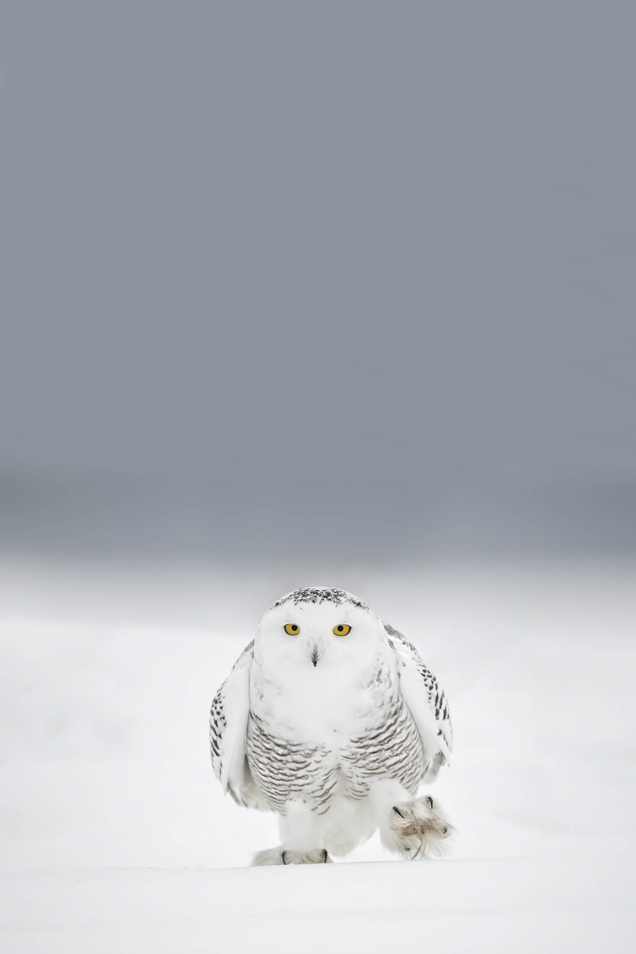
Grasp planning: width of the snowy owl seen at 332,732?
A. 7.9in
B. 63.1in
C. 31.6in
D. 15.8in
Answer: D
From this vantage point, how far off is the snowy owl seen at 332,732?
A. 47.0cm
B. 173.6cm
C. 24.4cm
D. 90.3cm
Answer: B
